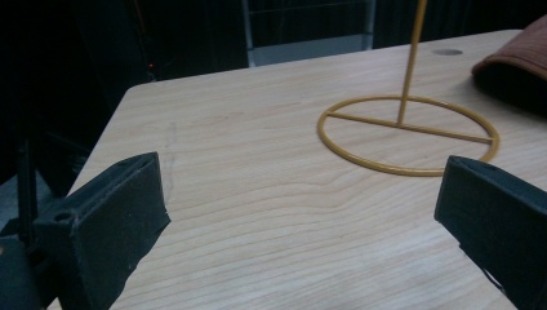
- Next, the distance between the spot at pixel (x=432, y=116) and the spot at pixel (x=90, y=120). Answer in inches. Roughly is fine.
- The segment joining the spot at pixel (x=432, y=116) and the spot at pixel (x=90, y=120) has a length of 55 inches.
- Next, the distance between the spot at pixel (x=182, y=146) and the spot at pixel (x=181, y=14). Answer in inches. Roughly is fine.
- The segment joining the spot at pixel (x=182, y=146) and the spot at pixel (x=181, y=14) has a length of 64 inches.
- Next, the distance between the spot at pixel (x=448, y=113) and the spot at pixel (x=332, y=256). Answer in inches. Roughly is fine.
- The segment joining the spot at pixel (x=448, y=113) and the spot at pixel (x=332, y=256) has a length of 9 inches.
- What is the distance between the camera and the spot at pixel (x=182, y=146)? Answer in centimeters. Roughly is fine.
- The camera is separated from the spot at pixel (x=182, y=146) by 29 centimeters.
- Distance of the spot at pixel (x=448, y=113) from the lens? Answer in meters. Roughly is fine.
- In this image, the depth of the spot at pixel (x=448, y=113) is roughly 0.30 meters.
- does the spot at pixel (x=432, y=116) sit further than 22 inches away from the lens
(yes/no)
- No
